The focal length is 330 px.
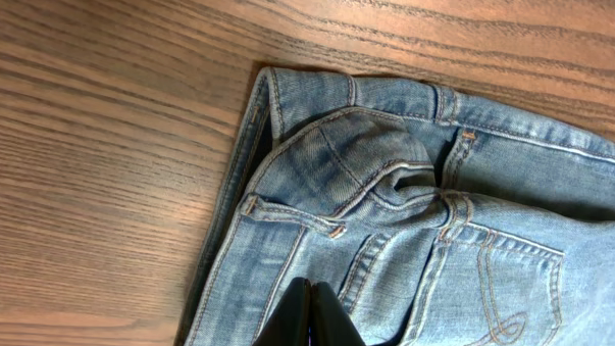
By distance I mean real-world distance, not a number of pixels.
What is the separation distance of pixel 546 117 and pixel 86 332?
31.7cm

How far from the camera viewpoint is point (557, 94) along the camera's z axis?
0.18m

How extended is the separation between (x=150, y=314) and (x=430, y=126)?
8.40 inches

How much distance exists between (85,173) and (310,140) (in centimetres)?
11.1

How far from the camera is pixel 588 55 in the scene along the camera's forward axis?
0.17 meters

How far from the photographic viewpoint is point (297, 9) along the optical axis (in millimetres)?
138

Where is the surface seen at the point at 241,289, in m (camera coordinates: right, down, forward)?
(-0.036, 0.063, 0.179)

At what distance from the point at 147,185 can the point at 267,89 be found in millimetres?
81

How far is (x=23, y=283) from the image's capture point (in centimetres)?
19.1

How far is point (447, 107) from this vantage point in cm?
16.8

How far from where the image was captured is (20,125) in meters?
0.14

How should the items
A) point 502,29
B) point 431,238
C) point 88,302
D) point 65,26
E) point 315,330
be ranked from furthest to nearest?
point 88,302, point 431,238, point 502,29, point 65,26, point 315,330

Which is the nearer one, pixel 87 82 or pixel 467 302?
pixel 87 82

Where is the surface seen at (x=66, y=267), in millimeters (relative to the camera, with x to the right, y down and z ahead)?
(-138, 54, 190)

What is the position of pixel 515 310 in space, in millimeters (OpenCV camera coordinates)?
(146, 96, 226)

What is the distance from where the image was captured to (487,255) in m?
0.20

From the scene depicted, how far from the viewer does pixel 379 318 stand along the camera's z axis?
0.19 metres

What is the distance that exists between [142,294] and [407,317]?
0.17 metres

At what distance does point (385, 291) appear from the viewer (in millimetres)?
190

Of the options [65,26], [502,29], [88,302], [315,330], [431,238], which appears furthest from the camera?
[88,302]

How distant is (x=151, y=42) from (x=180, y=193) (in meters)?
0.08

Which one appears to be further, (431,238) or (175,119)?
(431,238)

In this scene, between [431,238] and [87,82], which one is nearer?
[87,82]
